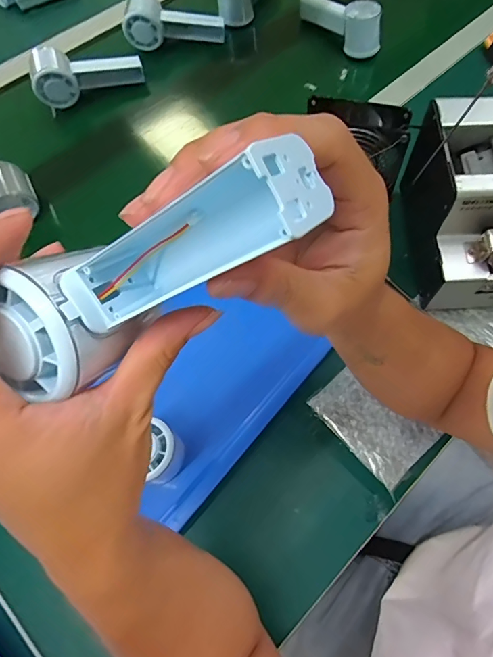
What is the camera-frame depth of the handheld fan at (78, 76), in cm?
62.8
